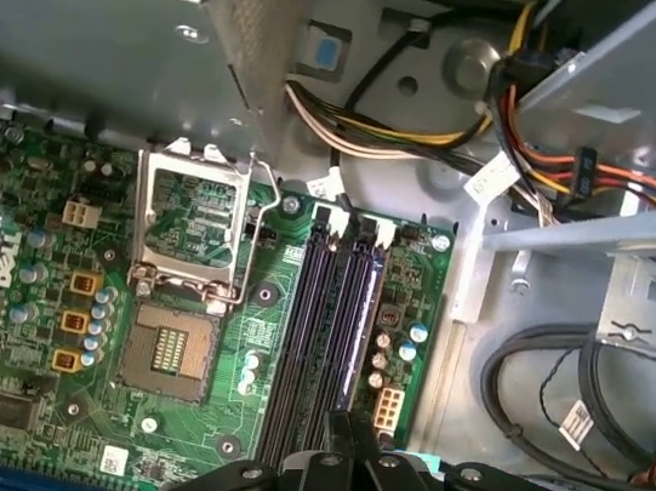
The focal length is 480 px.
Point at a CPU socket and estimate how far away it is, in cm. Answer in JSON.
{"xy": [169, 347], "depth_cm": 22.4}
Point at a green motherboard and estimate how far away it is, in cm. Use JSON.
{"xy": [49, 261], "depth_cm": 22.2}
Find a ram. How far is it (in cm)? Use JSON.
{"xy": [360, 317], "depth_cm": 21.0}
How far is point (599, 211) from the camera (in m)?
0.23
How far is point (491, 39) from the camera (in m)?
0.23
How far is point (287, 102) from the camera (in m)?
0.22
